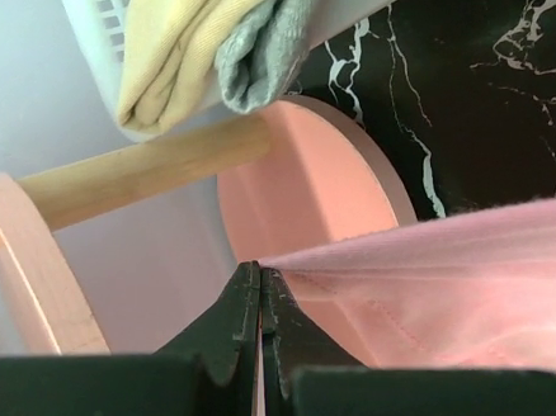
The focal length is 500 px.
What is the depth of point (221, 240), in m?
0.41
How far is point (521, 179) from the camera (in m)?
0.22
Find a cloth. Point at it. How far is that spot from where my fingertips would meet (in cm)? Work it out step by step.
Where the fingertips would meet: at (263, 276), depth ≈ 14.9 cm
Cloth: at (258, 61), depth ≈ 14.2 cm
Forward = object depth − fingertip depth = 14.2 − 14.9 = -0.7 cm
Right of the fingertips ≈ -0.1 cm
Down from the fingertips ≈ -6.3 cm
Total distance = √(forward² + right² + down²) = √((-0.7)² + (-0.1)² + (-6.3)²) = 6.3 cm
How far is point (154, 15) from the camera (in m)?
0.18
